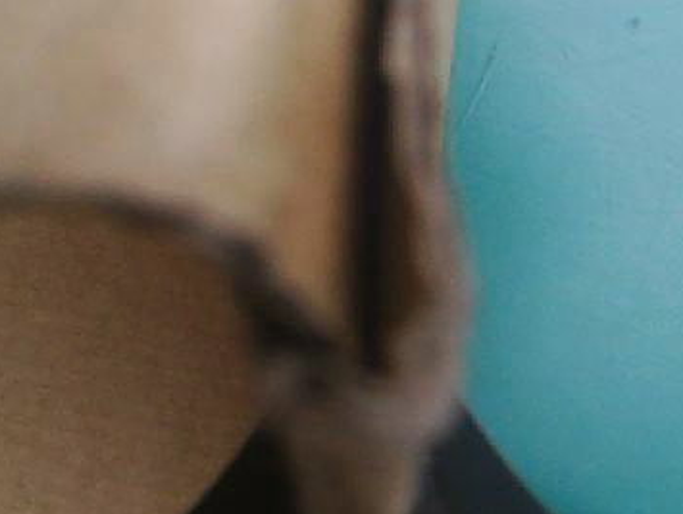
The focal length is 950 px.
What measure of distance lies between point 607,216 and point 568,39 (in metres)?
0.047

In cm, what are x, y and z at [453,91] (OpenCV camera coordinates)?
(2.9, -4.3, 24.5)

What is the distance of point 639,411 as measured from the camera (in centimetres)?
25.7

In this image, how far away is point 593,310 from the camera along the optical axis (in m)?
0.253

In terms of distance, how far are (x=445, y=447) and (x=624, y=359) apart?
170mm

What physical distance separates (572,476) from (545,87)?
10.5 cm

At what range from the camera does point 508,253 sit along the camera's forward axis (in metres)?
0.252

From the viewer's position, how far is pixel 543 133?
24.5 cm

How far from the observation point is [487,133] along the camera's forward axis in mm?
246

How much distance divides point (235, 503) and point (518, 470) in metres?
0.190

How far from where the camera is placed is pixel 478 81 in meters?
0.244

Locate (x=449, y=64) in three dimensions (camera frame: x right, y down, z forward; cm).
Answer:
(2.8, -4.9, 24.0)

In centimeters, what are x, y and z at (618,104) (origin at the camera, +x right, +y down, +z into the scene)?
(7.1, -3.9, 24.1)

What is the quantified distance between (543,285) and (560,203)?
0.074 ft

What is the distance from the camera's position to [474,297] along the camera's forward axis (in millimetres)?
254

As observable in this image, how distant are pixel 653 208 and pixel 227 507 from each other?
0.614ft

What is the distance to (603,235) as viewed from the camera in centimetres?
24.8

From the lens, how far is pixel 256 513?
0.275ft
